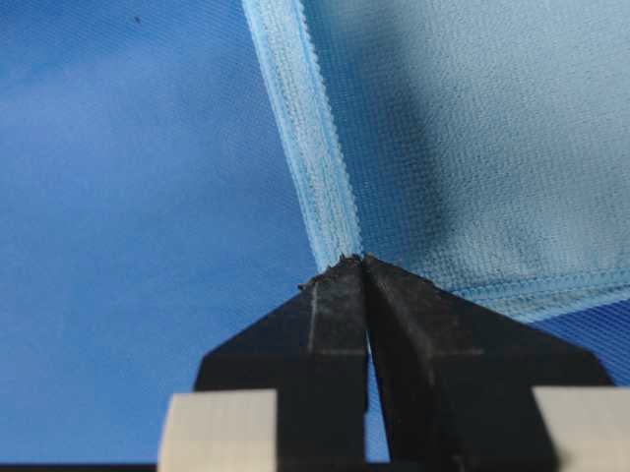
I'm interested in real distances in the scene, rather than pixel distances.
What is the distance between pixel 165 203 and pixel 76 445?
0.331 ft

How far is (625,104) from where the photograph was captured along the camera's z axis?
0.581 feet

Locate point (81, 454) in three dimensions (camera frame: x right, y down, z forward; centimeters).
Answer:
(-8.6, 7.8, 23.8)

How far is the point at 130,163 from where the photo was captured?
21.3cm

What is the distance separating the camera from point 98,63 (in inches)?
8.35

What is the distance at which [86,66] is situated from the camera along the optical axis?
214 millimetres

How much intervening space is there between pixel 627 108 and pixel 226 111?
116 mm

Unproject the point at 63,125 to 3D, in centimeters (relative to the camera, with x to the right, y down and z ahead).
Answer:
(-8.5, -4.1, 22.0)

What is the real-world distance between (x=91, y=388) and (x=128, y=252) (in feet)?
0.179

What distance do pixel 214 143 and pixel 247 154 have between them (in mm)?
12

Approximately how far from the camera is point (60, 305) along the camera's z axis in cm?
23.1

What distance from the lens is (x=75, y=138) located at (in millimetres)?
219

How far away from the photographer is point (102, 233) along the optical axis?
22.1 centimetres

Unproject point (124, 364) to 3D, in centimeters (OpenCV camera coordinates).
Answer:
(-6.6, 4.2, 22.6)

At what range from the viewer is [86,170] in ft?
0.720

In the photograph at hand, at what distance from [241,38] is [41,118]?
0.080m

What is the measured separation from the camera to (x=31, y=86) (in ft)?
0.728
